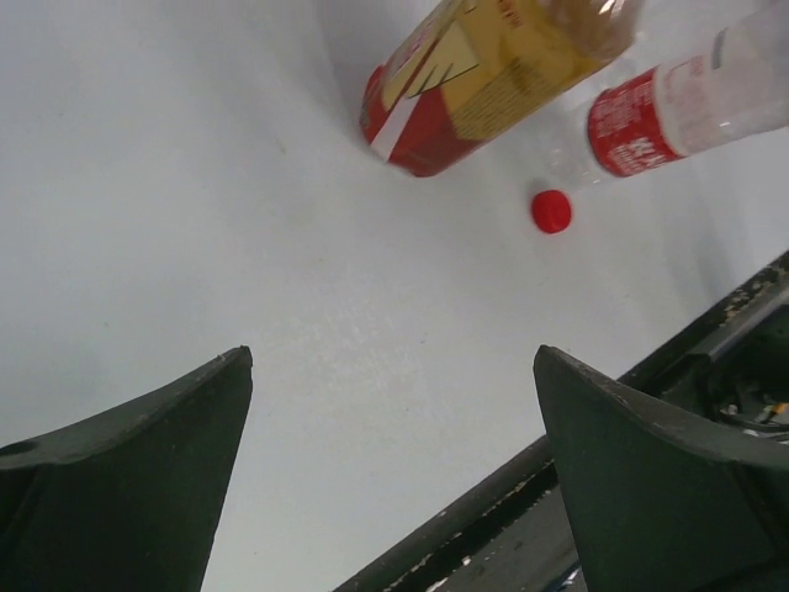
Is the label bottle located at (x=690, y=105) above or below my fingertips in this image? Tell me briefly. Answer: In the image, the label bottle located at (x=690, y=105) is above the fingertips.
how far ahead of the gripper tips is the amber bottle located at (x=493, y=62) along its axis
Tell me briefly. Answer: Still 126 millimetres.
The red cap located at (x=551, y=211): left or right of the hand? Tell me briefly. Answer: Right, no doubt.
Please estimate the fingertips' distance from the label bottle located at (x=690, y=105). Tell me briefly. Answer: Close to 246 millimetres.
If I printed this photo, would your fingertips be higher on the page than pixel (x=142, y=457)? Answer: Yes.
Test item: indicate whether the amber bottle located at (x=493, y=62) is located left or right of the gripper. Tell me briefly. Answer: It's right for the amber bottle located at (x=493, y=62).
